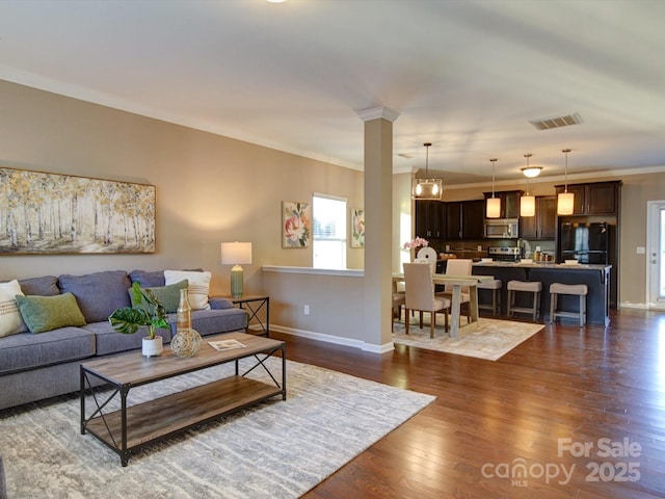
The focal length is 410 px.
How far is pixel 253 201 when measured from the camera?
5777 mm

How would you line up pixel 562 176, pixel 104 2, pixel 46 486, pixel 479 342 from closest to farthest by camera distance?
1. pixel 46 486
2. pixel 104 2
3. pixel 479 342
4. pixel 562 176

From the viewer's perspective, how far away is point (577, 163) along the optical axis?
24.6 feet

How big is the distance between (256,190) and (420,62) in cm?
313

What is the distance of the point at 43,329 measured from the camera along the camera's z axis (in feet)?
10.4

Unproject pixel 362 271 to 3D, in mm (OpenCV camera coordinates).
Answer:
(352, 265, 4883)

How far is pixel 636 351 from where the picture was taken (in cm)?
467

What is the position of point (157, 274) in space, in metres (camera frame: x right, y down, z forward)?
(-1.86, 0.27, 4.36)

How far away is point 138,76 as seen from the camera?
12.1 feet

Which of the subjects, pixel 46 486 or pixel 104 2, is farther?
pixel 104 2

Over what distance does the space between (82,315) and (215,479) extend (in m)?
2.27

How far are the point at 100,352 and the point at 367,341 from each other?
2.70m

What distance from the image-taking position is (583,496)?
2.01 metres

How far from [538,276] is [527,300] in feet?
1.54

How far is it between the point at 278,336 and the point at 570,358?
342 centimetres

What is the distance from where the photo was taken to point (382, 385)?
140 inches

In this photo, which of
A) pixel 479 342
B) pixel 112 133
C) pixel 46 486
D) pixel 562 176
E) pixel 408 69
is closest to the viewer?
pixel 46 486

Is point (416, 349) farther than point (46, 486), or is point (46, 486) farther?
point (416, 349)

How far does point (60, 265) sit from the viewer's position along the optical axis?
390 cm

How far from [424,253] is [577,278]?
8.24 ft

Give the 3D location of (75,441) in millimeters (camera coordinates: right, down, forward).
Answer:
(-1568, 1169, 2506)

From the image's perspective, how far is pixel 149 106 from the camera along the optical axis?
4.47 meters

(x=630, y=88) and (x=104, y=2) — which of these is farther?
(x=630, y=88)
